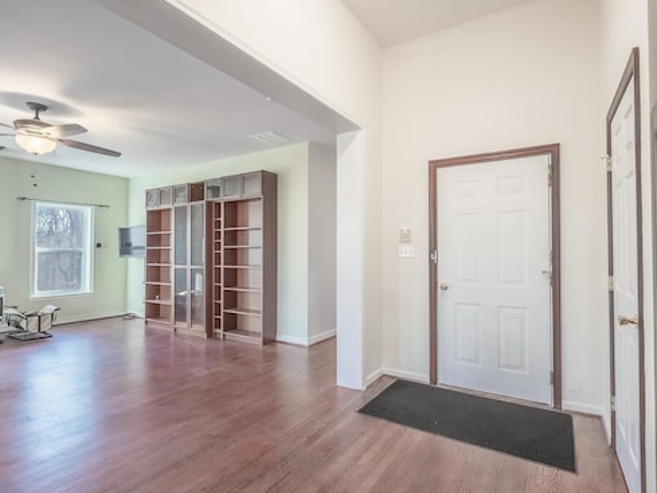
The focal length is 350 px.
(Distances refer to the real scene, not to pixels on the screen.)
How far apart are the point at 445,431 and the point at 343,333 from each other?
1.17m

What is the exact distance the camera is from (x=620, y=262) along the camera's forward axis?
198cm

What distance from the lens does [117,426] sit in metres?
2.63

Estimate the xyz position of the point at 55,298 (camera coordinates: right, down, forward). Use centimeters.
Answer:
(-473, 91, 634)

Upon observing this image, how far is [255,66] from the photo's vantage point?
2.00 meters

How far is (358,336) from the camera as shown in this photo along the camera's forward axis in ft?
10.3

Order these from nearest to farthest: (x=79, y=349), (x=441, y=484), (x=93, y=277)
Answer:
(x=441, y=484)
(x=79, y=349)
(x=93, y=277)

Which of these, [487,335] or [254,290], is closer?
[487,335]

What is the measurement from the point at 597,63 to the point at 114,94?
13.6 feet

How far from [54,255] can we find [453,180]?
6806mm

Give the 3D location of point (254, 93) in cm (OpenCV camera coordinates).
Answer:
(-70, -147, 342)

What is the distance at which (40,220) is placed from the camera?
6221mm

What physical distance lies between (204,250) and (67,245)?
3.02m

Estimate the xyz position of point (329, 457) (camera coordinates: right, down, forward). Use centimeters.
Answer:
(1, 128, 216)

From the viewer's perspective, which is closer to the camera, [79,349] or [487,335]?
[487,335]

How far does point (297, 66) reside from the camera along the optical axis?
2.29 meters

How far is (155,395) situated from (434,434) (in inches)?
93.6

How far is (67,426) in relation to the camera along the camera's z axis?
2.65 metres

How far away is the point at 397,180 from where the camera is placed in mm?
3372

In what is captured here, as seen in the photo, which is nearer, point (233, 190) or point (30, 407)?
point (30, 407)

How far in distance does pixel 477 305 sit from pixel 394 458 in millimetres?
1437

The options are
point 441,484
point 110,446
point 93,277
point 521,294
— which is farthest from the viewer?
point 93,277

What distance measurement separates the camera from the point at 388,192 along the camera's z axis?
3.41m
